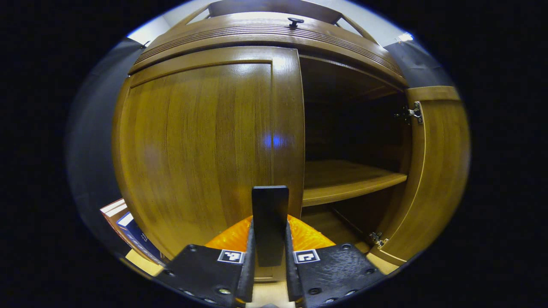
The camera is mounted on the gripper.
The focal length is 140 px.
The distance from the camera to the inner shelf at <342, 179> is 8 inches.
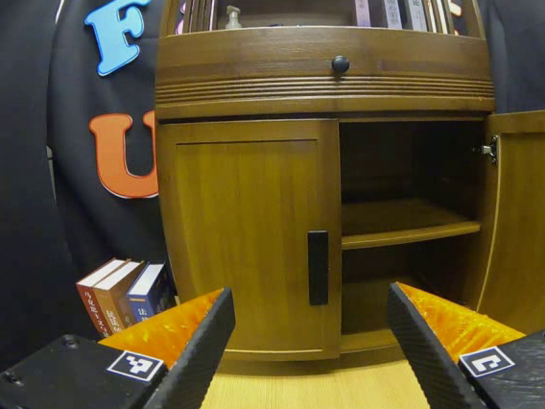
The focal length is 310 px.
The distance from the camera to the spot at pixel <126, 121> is 33 inches.
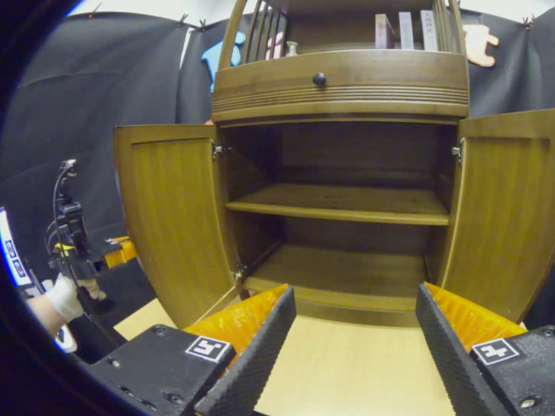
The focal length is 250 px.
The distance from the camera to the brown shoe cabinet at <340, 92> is 16 inches.
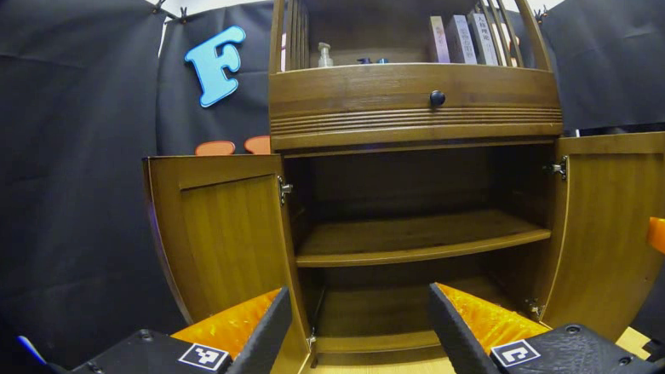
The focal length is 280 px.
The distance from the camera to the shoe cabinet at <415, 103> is 16 inches.
